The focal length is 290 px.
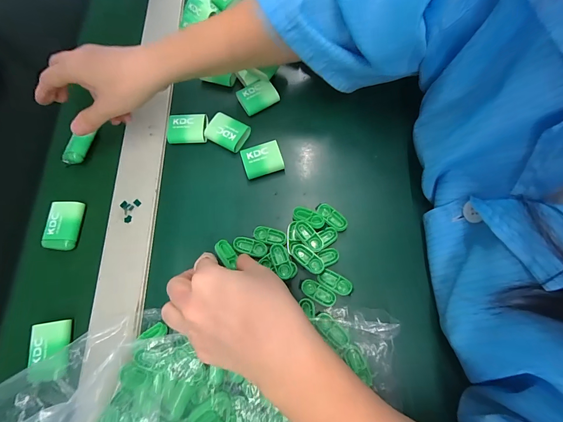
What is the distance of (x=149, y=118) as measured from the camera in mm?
353

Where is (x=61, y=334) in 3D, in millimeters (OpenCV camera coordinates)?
(-209, 117, 284)

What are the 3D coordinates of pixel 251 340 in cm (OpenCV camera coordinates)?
(-1.9, 8.2, 18.8)

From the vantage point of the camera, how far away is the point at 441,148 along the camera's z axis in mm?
261

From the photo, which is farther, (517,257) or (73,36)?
(73,36)

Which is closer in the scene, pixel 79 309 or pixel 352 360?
pixel 352 360

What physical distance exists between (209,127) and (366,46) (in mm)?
181

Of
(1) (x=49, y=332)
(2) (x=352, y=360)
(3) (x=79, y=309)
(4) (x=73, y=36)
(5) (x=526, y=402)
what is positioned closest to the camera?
(5) (x=526, y=402)

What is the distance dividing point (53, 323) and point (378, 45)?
393mm

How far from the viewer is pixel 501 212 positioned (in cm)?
20.8

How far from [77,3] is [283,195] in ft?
4.434

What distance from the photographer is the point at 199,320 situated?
0.206 m

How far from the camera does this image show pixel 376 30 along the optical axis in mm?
230

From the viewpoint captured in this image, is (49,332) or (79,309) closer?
(49,332)

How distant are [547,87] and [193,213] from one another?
310 millimetres

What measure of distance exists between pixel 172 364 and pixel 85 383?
6.4 centimetres

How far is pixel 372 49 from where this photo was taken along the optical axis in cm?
24.4

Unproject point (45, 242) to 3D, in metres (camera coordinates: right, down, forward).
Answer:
(-0.248, 0.033, 0.310)

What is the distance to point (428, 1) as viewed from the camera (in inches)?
7.85

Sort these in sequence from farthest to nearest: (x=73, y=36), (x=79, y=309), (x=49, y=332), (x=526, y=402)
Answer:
(x=73, y=36), (x=79, y=309), (x=49, y=332), (x=526, y=402)

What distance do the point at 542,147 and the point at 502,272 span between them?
93 mm

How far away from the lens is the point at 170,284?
0.808 feet

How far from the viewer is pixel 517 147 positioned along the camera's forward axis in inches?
8.52
